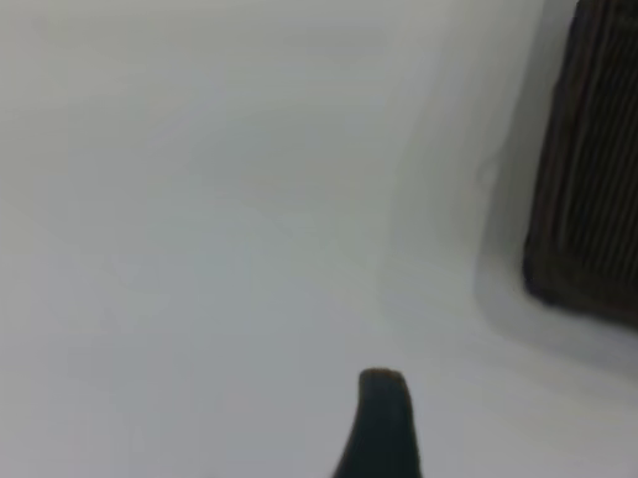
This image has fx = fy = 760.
### Where in the image do you see the black basket, and how far from the camera (in cm)? (Use 'can't see it' if it's out of view.)
(627,185), 53.7 centimetres

